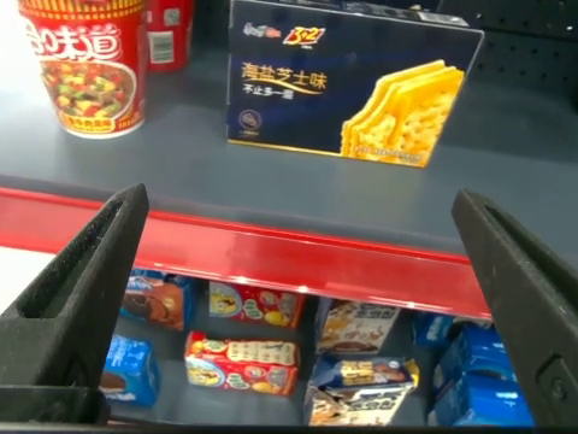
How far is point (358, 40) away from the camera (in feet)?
0.82

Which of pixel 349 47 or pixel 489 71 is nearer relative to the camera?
pixel 349 47

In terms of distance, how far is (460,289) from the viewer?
249 millimetres

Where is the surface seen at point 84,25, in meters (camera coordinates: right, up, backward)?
(-0.123, 0.115, -0.229)

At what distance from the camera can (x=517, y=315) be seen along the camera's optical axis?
0.10 meters

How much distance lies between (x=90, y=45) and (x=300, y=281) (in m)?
0.20

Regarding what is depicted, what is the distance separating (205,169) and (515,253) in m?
0.21

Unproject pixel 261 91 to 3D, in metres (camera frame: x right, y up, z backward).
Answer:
(-0.020, 0.088, -0.276)

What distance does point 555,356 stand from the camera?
8.3 cm

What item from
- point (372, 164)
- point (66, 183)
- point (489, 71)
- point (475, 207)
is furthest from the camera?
point (489, 71)

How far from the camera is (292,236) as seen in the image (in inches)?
9.42

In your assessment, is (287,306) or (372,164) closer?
(372,164)

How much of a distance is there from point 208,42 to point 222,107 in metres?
0.14

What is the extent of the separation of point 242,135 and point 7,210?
164mm

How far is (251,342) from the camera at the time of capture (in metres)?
0.53

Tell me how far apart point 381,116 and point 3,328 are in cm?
25.9

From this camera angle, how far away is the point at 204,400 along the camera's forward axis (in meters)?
0.55

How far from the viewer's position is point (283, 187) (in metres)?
0.27

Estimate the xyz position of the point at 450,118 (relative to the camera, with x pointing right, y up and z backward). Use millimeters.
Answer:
(151, 92, -375)

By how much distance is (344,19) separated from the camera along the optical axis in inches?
9.52

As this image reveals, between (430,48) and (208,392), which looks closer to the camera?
(430,48)

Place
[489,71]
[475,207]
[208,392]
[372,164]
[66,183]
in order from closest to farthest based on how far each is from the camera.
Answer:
[475,207] < [66,183] < [372,164] < [489,71] < [208,392]

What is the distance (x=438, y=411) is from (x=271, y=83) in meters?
0.49
